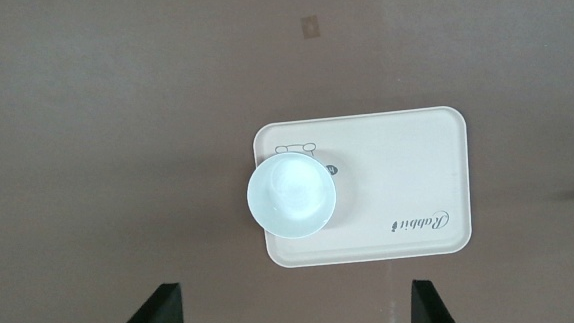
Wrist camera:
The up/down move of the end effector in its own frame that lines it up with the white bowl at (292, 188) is 3.9 cm down.
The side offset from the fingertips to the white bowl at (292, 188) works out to 3.5 cm left.
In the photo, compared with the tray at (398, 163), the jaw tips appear lower.
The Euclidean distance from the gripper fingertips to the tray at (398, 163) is 42.1 cm.
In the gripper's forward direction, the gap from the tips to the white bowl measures 39.5 cm.
